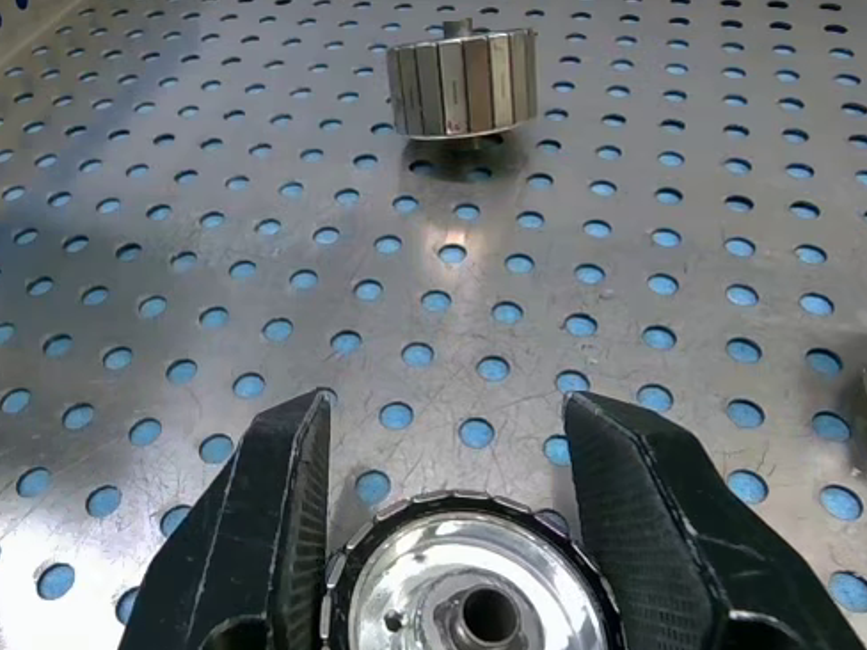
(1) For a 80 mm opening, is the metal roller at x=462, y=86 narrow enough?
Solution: yes
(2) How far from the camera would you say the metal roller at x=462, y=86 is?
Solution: It's roughly 161 mm from the lens.
